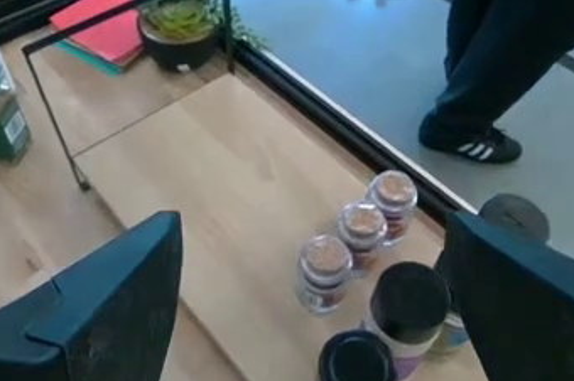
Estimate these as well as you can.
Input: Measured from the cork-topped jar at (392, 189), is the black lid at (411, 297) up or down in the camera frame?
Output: down
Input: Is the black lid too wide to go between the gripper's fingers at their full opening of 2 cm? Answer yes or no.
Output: yes
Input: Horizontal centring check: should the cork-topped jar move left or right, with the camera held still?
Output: left
